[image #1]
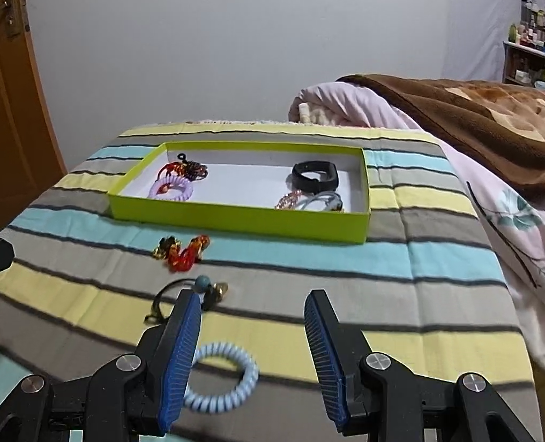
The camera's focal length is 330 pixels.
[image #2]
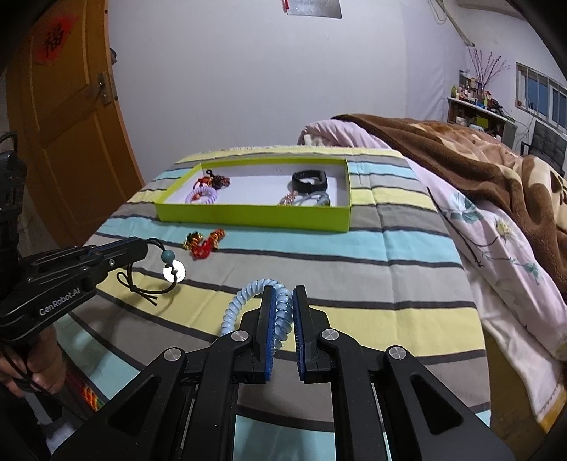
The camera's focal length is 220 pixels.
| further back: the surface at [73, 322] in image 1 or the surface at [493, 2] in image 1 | surface at [493, 2] in image 1 |
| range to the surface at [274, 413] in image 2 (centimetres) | 11.2 |
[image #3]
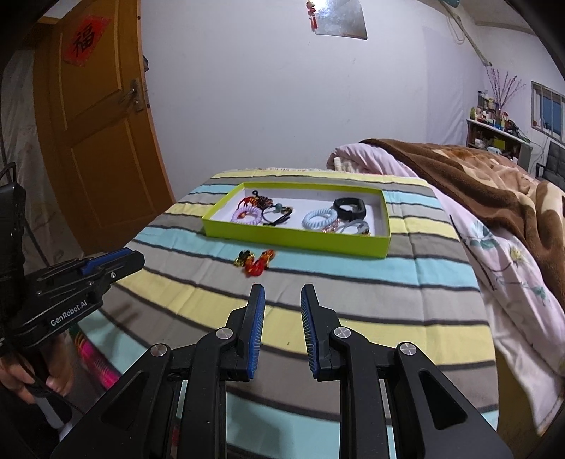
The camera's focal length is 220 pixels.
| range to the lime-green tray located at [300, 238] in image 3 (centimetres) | 28.5 |
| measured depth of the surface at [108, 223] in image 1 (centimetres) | 34.7 |
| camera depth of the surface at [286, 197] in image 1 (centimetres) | 36.5 |
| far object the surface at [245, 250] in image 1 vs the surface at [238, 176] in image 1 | surface at [238, 176] in image 1 |
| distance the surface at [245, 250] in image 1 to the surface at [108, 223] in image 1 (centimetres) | 17.0 |
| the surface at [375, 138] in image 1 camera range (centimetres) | 50.3 |
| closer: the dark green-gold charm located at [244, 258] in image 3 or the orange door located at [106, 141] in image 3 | dark green-gold charm |
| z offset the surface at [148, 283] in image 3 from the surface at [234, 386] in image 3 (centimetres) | 11.5 |
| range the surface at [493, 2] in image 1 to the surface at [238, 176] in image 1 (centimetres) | 231.4 |
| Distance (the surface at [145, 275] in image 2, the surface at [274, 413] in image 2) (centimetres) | 20.8 |
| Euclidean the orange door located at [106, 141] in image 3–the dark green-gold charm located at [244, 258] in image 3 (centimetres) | 119.6 |
